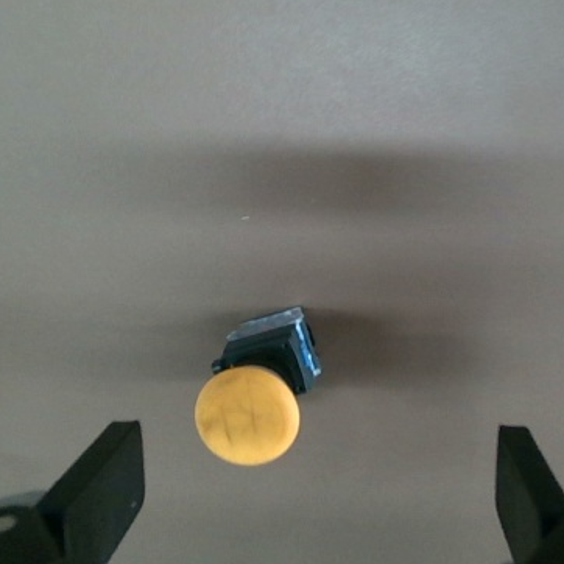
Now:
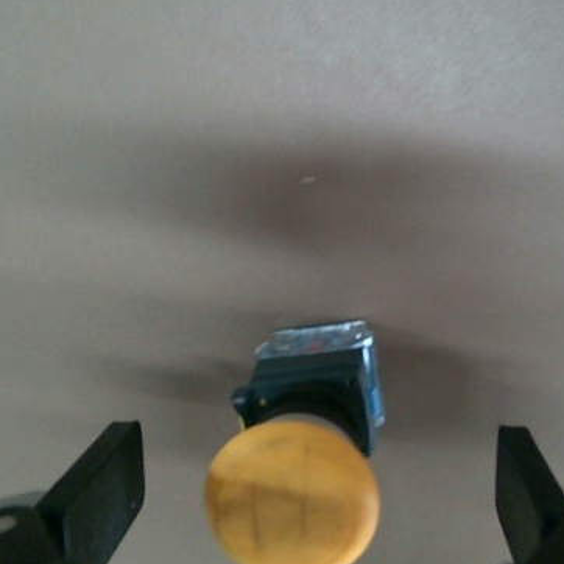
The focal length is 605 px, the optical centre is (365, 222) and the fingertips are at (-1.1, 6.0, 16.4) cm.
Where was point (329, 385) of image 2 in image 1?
[272, 349]
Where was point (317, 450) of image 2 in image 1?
[254, 381]
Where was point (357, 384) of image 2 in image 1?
[289, 346]
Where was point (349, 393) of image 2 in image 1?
[285, 352]
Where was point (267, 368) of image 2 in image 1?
[233, 345]
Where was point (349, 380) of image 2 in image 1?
[284, 344]
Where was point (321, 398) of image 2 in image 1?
[267, 357]
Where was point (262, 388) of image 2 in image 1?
[230, 357]
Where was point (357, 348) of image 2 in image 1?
[291, 324]
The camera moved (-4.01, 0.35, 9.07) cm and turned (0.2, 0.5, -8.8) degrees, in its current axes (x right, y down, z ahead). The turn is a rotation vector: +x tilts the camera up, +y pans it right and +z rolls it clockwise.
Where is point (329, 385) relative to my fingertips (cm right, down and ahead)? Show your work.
Match in image 1: (272, 349)
Lens distortion: small
With the camera's turn undone = (272, 349) rotated by (-0.2, -0.5, 8.8) degrees = (248, 335)
Shift in x = 248 − 329 = -81 px
Pixels from centre = 248 − 365 = -117 px
Depth = (focal length × move right − pixels from centre × move ahead) ÷ shift = (605 × (-4.01) − (-117) × 9.07) ÷ (-81) = (-2426.05 − (-1061.19)) ÷ (-81) = -1364.86 ÷ (-81) = 16.9 cm
Right of the camera = (x − centre x) × depth ÷ focal length = (329 − 365) × 16.9 ÷ 605 = -1.0 cm
Down from the camera = (y − centre y) × depth ÷ focal length = (385 − 222) × 16.9 ÷ 605 = 4.6 cm
Offset = (right, down, depth) − fingertips = (-1.0, 4.6, 16.9) − (-1.1, 6.0, 16.4) = (0.1, -1.4, 0.5) cm
Between the fingers? maybe
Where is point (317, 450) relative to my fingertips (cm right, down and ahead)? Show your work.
Match in image 1: (254, 381)
Lens distortion: small
With the camera's turn undone = (254, 381) rotated by (-0.2, -0.5, 8.8) degrees = (225, 364)
Shift in x = 225 − 317 = -92 px
Pixels from centre = 225 − 365 = -140 px
Depth = (focal length × move right − pixels from centre × move ahead) ÷ shift = (605 × (-4.01) − (-140) × 9.07) ÷ (-92) = (-2426.05 − (-1269.8)) ÷ (-92) = -1156.25 ÷ (-92) = 12.6 cm
Right of the camera = (x − centre x) × depth ÷ focal length = (317 − 365) × 12.6 ÷ 605 = -1.0 cm
Down from the camera = (y − centre y) × depth ÷ focal length = (450 − 222) × 12.6 ÷ 605 = 4.7 cm
Offset = (right, down, depth) − fingertips = (-1.0, 4.7, 12.6) − (-1.1, 6.0, 16.4) = (0.1, -1.3, -3.8) cm
Between the fingers? maybe
